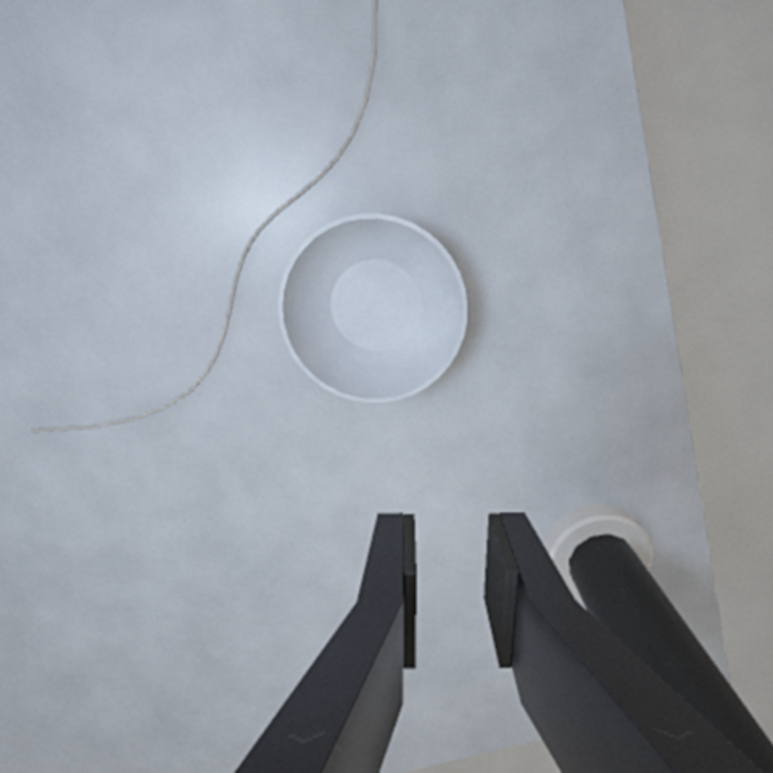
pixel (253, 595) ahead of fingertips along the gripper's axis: 0.277 m.
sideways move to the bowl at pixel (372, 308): Left 0.034 m.
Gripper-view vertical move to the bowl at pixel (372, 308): Up.
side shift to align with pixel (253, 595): Left 0.151 m.
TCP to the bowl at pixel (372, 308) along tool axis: 0.268 m.
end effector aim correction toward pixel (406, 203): Left 0.008 m / up 0.093 m.
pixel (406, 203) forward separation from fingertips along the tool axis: 0.271 m.
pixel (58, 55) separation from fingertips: 0.404 m.
